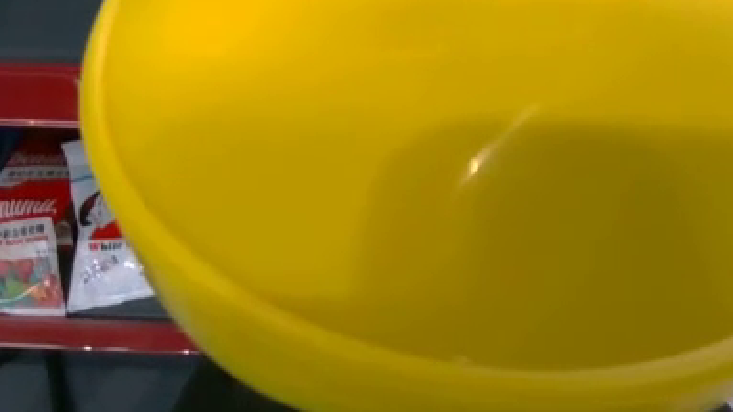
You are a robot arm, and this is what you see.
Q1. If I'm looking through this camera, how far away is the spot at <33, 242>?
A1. 73.3 centimeters

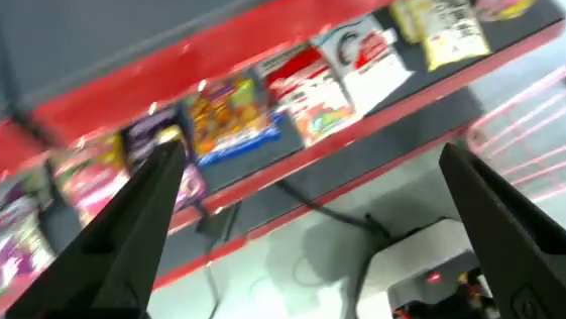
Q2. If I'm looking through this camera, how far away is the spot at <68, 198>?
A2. 63.8 centimeters

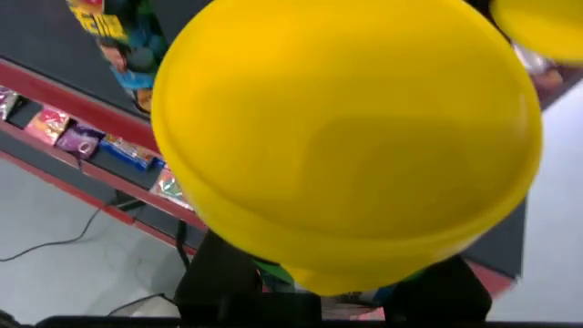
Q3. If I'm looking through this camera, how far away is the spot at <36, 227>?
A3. 120.4 centimeters

